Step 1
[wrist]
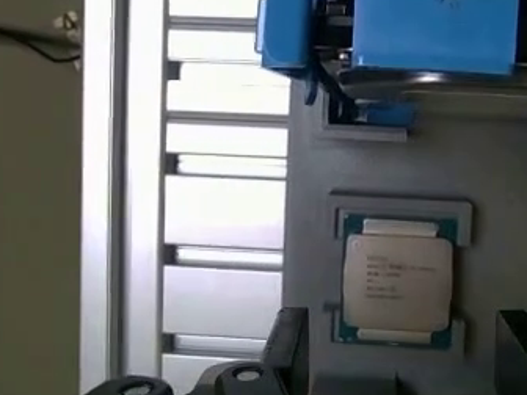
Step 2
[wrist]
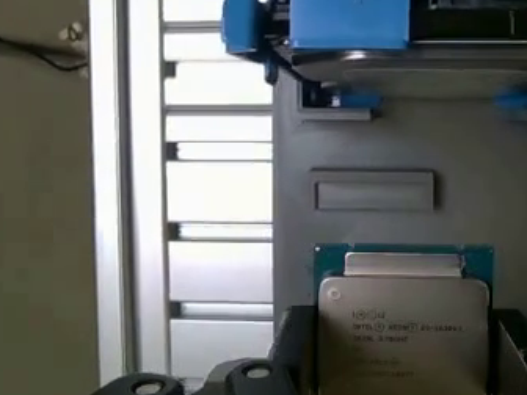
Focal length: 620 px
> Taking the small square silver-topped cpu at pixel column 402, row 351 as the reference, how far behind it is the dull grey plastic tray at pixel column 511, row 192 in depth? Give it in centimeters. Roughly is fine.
~13 centimeters
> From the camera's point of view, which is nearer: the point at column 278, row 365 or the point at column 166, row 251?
The point at column 278, row 365
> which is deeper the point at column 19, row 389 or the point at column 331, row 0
The point at column 19, row 389
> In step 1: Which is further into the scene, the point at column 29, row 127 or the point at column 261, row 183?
The point at column 29, row 127
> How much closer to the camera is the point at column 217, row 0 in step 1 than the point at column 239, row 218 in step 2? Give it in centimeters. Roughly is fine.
5 centimeters
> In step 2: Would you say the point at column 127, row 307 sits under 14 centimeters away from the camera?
No
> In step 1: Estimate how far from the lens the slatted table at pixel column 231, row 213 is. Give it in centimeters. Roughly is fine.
~27 centimeters
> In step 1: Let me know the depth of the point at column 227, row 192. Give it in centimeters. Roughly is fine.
~26 centimeters
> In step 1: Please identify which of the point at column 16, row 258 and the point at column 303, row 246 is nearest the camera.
The point at column 303, row 246
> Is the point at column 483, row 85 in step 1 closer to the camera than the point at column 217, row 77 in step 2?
Yes
